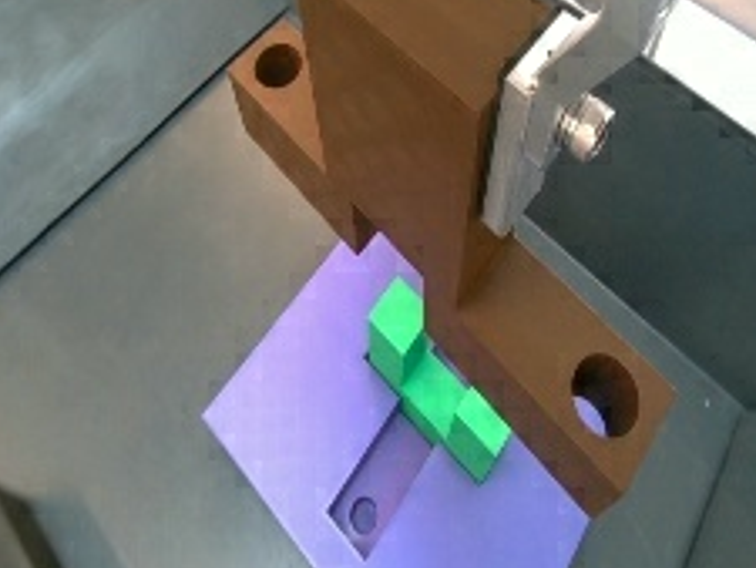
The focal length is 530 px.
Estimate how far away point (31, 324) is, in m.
0.44
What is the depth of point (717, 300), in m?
0.40
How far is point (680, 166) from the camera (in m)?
0.38
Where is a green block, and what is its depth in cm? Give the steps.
Position in the image: (478, 435)
Edges: (453, 425), (502, 449)
Apparent size = sqrt((502 - 453)**2 + (449 - 425)**2) = 55 px
Real size ~ 3.0 cm
Distance = focal length * real size / apparent size = 530 * 3.0 / 55 = 28.9 cm
